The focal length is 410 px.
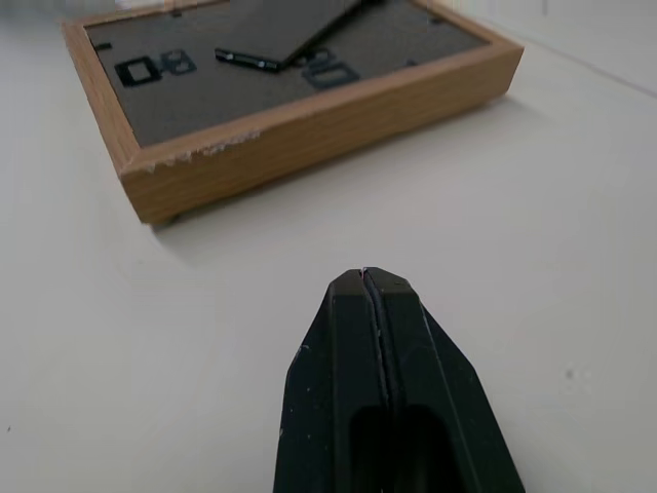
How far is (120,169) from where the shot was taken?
126mm

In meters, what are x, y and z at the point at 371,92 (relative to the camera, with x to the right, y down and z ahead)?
(0.019, -0.060, 0.158)

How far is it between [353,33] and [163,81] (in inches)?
3.67

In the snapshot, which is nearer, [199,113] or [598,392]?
[598,392]

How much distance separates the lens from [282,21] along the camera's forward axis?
196 mm

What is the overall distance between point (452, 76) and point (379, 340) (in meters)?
0.147

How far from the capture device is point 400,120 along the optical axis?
0.176 metres

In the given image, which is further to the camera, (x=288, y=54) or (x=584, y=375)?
(x=288, y=54)

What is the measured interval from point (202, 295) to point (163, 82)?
9.5 cm

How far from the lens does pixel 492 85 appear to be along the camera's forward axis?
0.636 feet

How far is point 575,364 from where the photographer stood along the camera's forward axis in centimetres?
11.4

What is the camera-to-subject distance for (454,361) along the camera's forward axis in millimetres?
67

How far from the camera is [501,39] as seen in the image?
192 mm

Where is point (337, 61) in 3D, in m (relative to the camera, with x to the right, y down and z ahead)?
(0.006, -0.081, 0.177)

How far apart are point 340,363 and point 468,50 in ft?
0.577

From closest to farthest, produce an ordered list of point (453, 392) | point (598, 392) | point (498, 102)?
1. point (453, 392)
2. point (598, 392)
3. point (498, 102)

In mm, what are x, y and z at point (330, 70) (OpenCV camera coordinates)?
(3, -75, 172)

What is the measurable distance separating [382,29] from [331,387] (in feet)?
0.630

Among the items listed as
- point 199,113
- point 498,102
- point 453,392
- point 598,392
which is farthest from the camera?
point 498,102

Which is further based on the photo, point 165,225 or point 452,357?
point 165,225

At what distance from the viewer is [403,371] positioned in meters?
0.061

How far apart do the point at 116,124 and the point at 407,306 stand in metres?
0.124

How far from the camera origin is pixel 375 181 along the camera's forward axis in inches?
6.47
